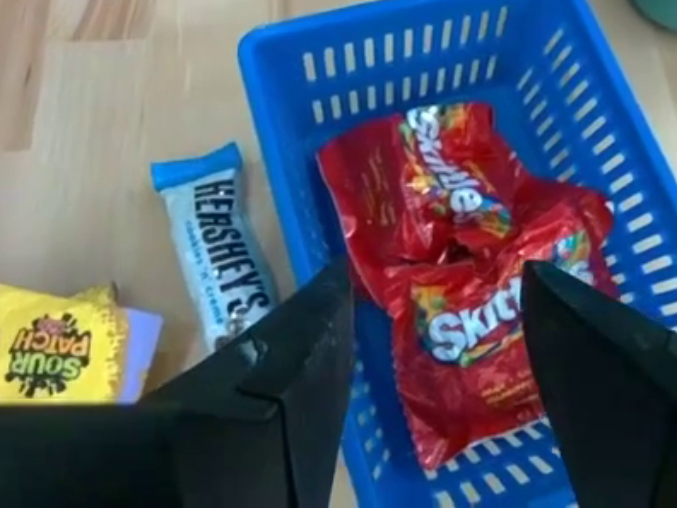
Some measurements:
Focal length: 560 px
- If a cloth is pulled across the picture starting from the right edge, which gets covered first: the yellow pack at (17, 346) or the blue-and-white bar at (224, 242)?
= the blue-and-white bar
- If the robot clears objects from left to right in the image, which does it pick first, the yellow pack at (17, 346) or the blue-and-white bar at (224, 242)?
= the yellow pack
